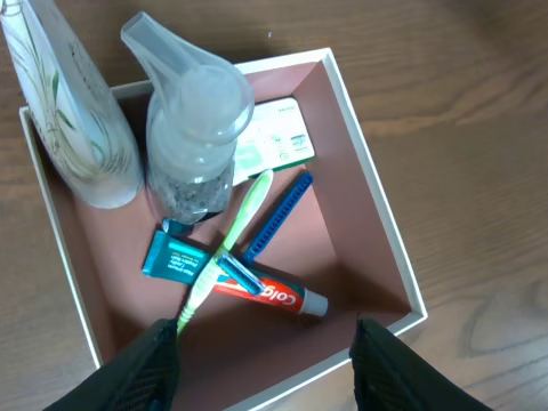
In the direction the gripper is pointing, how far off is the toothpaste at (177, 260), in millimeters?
Close to 158 mm.
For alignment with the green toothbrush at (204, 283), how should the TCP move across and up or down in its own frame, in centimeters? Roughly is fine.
You'd move 4 cm to the left and 10 cm down.
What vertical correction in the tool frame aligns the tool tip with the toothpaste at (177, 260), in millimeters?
The TCP, moving up or down in the gripper's own frame to center on the toothpaste at (177, 260), needs to go 85 mm down.
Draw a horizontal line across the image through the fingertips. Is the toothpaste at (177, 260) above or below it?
The toothpaste at (177, 260) appears above the fingertips in the image.
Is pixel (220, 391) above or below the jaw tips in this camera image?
In the camera image, pixel (220, 391) is below the jaw tips.
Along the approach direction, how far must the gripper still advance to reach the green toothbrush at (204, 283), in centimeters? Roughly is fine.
Approximately 15 cm.
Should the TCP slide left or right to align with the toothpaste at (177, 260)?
Left, no doubt.
